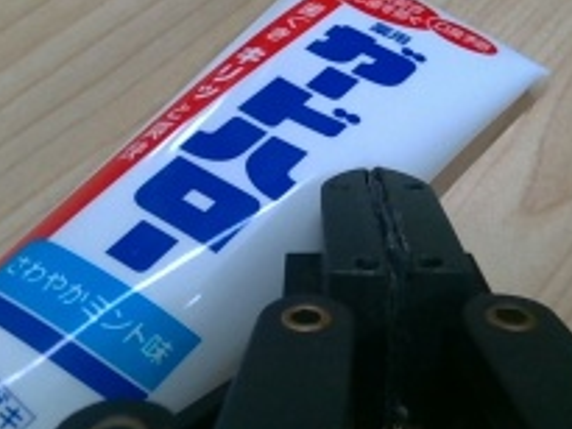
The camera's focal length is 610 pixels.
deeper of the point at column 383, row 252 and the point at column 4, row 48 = The point at column 4, row 48.
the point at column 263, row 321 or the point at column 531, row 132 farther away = The point at column 531, row 132.
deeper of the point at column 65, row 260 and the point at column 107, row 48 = The point at column 107, row 48.
